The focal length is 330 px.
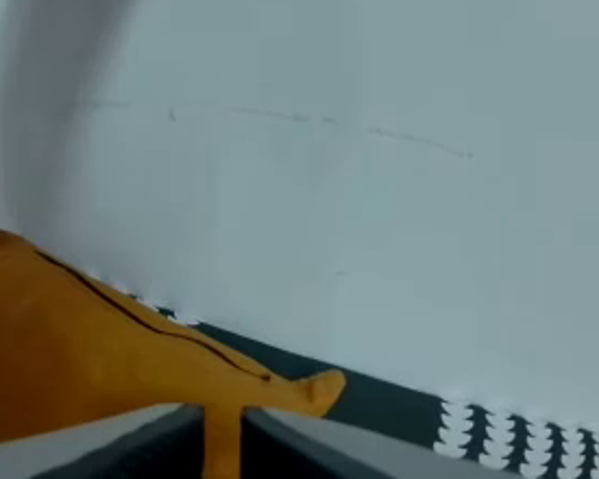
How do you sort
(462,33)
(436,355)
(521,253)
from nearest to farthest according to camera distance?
(462,33) < (521,253) < (436,355)

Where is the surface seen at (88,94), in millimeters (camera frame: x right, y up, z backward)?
(-285, 208, -376)

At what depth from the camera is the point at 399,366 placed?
0.420 m

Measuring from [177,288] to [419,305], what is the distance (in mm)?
324

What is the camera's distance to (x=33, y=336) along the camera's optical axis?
0.291 m

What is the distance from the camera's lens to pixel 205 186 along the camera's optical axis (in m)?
0.391

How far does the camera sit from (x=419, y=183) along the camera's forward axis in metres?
0.344

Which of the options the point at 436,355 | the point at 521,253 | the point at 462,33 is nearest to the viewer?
the point at 462,33

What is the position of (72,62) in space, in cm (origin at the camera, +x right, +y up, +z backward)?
(-30.6, 25.8, -36.2)

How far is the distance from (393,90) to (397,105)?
0.051 feet

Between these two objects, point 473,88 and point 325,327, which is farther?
point 325,327

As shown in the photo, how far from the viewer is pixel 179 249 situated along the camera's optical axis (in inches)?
16.91

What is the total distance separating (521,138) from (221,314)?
16.40 inches

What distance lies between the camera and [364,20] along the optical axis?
0.974 ft

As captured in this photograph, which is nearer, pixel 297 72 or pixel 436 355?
pixel 297 72

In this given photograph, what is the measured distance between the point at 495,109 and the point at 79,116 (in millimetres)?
514

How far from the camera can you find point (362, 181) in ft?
1.164

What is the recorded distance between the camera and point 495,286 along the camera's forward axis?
362 mm

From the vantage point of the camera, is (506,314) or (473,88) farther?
(506,314)

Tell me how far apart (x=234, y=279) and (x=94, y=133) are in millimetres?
289

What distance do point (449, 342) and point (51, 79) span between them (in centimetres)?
66.2

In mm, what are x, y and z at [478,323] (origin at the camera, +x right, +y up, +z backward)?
(215, -97, -381)

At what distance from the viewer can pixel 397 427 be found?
39.2cm
